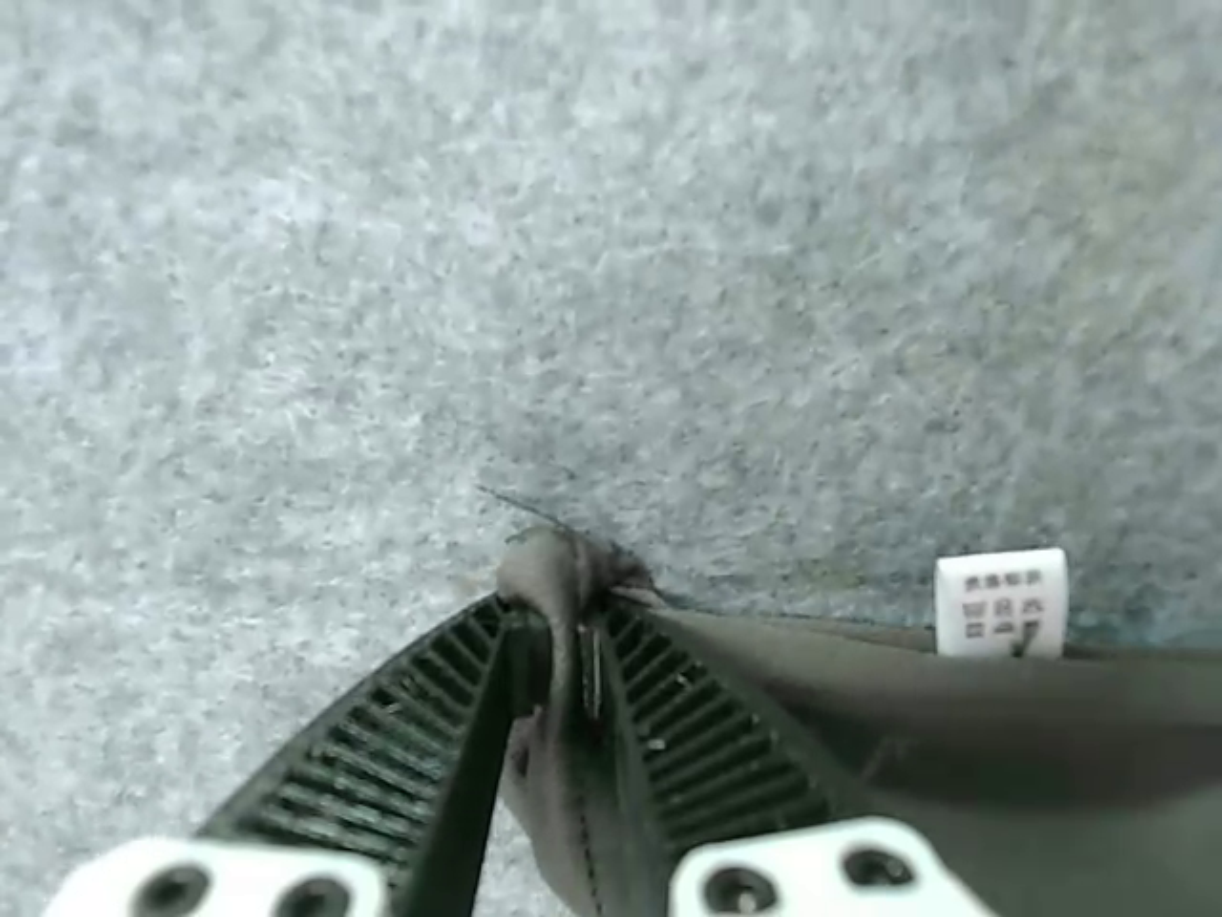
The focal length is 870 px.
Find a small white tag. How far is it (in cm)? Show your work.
Pixel: (1003, 602)
Edge pixels: (936, 602), (1066, 602)
Span in the image = 1066 − 936 = 130 px
Actual span ≈ 1.6 cm
Depth = focal length × actual span ÷ span in the image = 870 × 1.6 ÷ 130 = 10.7 cm
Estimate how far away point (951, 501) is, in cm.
11.1
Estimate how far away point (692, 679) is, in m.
0.10
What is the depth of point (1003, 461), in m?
0.11
